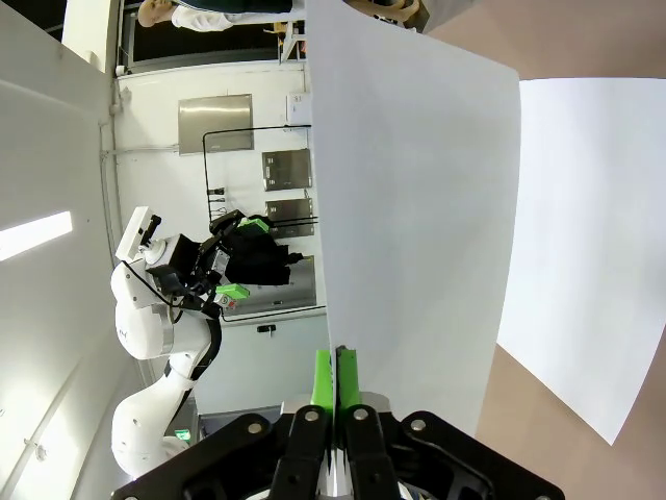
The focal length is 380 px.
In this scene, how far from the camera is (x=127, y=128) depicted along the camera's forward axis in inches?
135.37

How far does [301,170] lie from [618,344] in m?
3.79

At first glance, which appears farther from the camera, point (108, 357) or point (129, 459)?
point (108, 357)

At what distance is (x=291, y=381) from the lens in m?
4.60

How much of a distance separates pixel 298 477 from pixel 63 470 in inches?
115.52

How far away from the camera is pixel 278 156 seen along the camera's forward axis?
377.7 centimetres

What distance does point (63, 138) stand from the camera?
2.44 meters

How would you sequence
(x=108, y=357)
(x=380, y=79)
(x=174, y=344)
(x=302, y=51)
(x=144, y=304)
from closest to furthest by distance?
(x=380, y=79) < (x=144, y=304) < (x=174, y=344) < (x=302, y=51) < (x=108, y=357)

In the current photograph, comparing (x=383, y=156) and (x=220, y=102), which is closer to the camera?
(x=383, y=156)

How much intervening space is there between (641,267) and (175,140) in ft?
13.25

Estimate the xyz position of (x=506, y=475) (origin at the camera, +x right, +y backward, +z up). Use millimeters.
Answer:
(44, -77, -55)

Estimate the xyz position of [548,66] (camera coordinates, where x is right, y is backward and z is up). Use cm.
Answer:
(19.5, -27.1, 17.5)

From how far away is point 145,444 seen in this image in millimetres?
603

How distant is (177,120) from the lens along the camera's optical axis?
3505 mm

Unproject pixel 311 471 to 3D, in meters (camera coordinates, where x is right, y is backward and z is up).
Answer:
(-0.006, -0.088, -0.056)

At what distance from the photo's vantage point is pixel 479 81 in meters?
0.17

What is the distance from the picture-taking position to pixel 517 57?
30.8 cm

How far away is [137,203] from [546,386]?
414.2cm

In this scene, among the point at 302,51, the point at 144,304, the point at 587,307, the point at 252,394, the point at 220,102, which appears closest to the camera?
the point at 587,307

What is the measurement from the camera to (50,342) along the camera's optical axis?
219.4 cm

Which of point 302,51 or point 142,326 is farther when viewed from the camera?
point 302,51

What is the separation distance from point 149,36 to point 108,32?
475 millimetres

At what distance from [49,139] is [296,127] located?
2.40 meters
